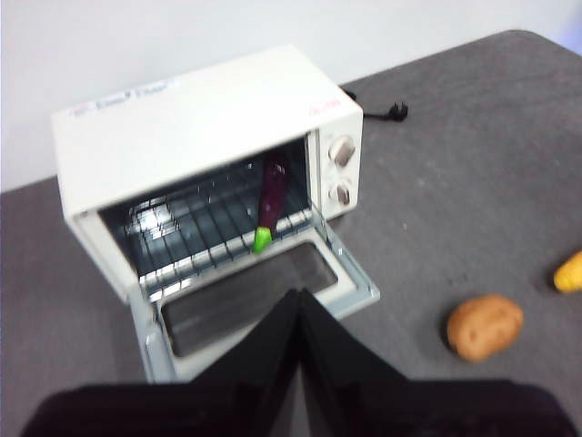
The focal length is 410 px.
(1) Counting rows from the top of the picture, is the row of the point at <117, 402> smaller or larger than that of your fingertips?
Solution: larger
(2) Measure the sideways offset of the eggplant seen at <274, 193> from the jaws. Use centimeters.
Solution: 3.3 centimeters to the left
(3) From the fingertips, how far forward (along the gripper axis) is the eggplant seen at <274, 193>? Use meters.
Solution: 0.425 meters
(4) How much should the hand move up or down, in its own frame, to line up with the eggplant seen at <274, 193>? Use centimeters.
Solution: 9.0 centimeters down
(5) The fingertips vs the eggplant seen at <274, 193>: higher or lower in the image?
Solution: lower
